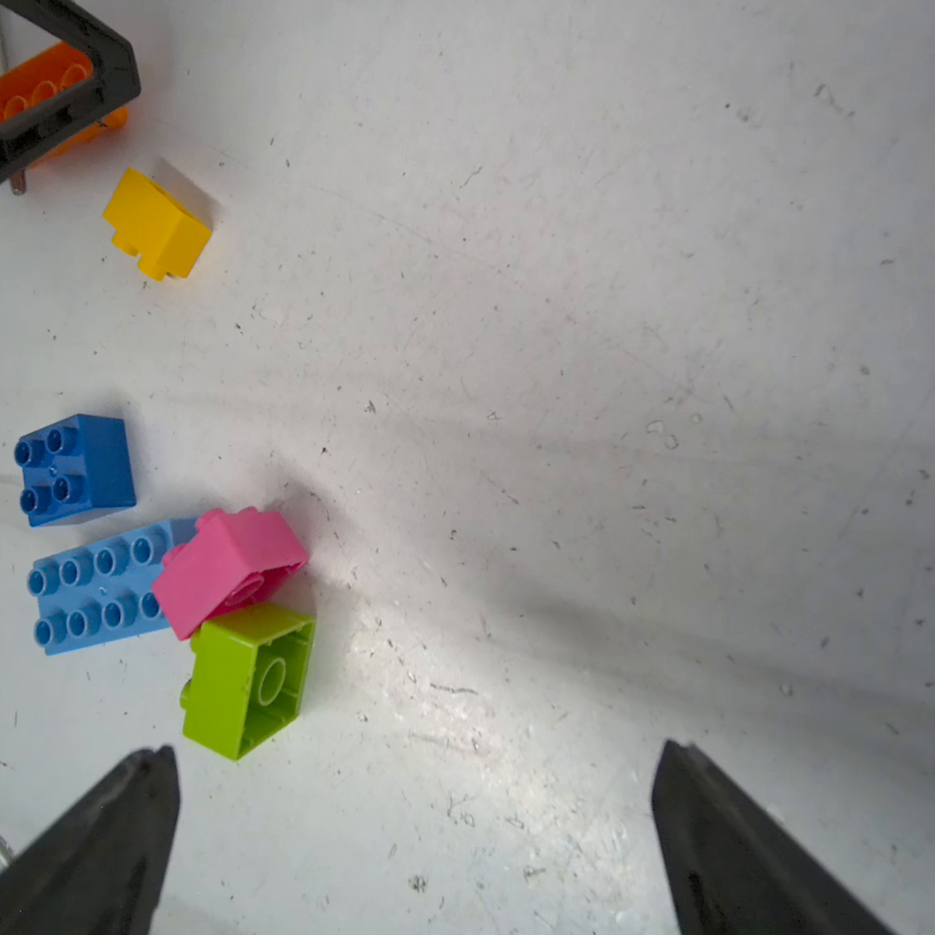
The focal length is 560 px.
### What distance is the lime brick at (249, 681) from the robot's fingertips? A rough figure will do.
About 3 inches

